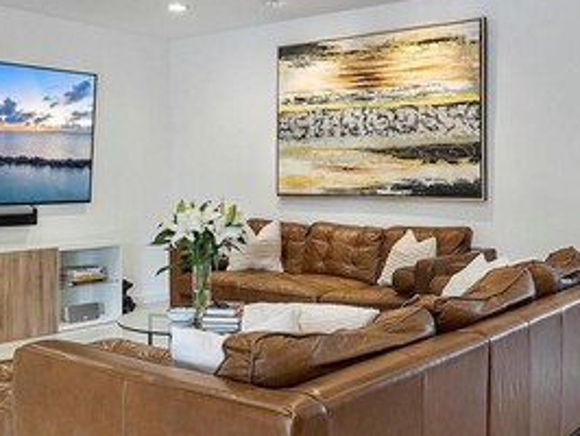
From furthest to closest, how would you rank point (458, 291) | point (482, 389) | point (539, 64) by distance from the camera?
point (539, 64), point (458, 291), point (482, 389)

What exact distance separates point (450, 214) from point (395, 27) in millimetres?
1560

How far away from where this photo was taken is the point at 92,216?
6.74m

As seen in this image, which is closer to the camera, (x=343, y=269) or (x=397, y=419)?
(x=397, y=419)

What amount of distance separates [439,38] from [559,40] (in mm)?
891

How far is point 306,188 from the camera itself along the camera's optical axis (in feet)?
20.6

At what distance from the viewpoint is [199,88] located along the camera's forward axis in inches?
281

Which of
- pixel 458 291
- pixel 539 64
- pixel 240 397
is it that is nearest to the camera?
pixel 240 397

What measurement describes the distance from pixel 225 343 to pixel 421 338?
72 cm

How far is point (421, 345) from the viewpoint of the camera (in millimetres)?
2261

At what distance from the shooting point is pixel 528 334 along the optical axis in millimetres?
2738

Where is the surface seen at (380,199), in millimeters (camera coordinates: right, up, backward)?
(748, 159, -5884)

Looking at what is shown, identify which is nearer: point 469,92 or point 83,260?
point 469,92

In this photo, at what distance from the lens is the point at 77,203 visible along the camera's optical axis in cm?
658

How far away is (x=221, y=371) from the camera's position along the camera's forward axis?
1922 mm

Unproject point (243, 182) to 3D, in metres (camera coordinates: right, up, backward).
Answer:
(-0.44, 0.35, -6.83)

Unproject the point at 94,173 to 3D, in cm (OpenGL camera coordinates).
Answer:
(-179, 42, -673)

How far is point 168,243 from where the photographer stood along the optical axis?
397cm

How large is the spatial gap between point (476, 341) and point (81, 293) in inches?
182

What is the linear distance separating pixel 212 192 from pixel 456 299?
185 inches

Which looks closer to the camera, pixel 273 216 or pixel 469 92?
pixel 469 92

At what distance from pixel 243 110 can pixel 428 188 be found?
2.13m

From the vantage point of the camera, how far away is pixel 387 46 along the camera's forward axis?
18.6 feet
